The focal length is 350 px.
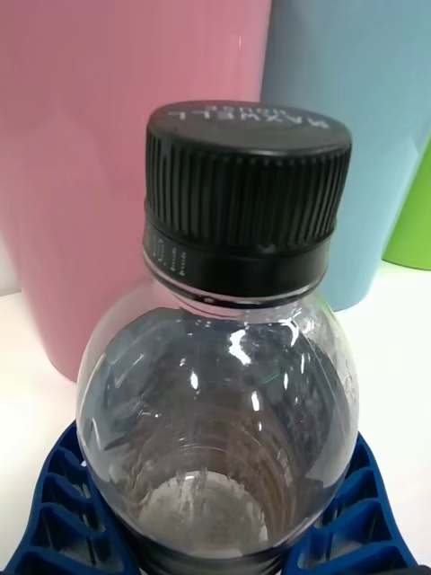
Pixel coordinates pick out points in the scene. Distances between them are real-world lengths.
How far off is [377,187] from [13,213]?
0.717 feet

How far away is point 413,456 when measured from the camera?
0.653 ft

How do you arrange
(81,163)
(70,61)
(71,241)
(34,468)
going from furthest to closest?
(34,468)
(71,241)
(81,163)
(70,61)

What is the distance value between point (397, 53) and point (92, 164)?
170 millimetres

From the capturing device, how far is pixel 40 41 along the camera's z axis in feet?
0.37

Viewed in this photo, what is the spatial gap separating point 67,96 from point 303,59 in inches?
5.43

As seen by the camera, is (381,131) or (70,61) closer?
(70,61)

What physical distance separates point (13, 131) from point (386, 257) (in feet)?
1.14

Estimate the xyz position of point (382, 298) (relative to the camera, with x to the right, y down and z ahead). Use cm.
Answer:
(15.3, 0.8, 32.1)

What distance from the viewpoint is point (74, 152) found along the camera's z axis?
13.6 cm

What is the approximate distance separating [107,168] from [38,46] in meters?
0.04

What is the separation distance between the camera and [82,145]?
13.4cm

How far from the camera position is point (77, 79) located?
0.12 m

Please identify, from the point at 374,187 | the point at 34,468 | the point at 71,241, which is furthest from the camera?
the point at 374,187

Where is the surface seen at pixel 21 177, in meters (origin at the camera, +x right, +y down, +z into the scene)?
(-0.080, -0.047, 0.146)

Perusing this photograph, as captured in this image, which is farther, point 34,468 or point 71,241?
point 34,468

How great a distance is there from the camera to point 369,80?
0.19 meters

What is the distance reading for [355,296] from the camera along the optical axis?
30.1cm

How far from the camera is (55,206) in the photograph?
0.15m

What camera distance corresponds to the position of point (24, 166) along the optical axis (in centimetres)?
14.3

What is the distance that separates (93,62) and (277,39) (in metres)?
0.13

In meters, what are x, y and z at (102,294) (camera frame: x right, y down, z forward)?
(-0.056, 0.002, 0.178)
